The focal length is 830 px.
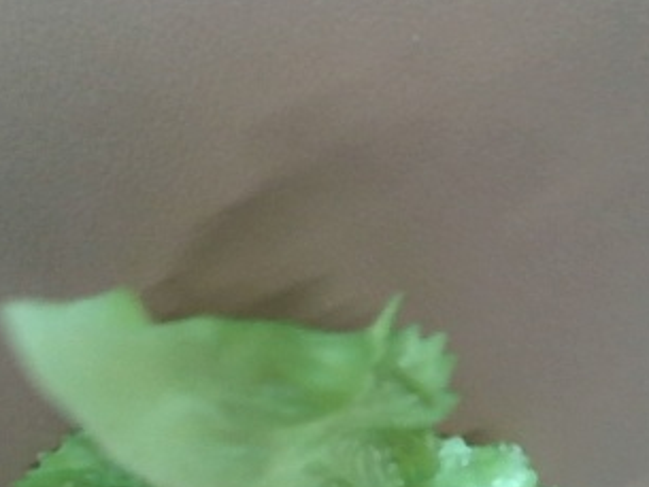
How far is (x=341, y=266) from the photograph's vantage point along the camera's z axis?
0.449ft

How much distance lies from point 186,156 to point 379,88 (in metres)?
0.031

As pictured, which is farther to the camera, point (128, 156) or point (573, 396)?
point (573, 396)

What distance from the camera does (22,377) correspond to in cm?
14.3

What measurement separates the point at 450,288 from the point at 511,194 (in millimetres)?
19

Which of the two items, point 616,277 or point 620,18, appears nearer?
point 620,18

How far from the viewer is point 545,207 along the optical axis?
0.441 ft

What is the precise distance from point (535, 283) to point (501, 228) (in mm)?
13

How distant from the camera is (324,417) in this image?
4.97 inches

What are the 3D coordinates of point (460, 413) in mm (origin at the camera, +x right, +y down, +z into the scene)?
(26, 32, 152)

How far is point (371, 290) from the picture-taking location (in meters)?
0.139

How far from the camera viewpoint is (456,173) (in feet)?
0.429

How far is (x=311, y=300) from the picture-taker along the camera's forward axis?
139 millimetres

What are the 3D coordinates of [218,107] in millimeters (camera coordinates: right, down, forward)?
(-16, -20, 124)

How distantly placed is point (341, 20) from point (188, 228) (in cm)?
4.0

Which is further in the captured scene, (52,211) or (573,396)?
(573,396)

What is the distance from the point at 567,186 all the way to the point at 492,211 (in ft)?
0.042

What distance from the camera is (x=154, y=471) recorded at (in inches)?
4.70

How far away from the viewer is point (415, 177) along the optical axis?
13.1cm

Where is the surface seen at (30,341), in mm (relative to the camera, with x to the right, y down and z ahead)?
(-43, 14, 121)

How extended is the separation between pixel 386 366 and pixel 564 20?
6.1 cm
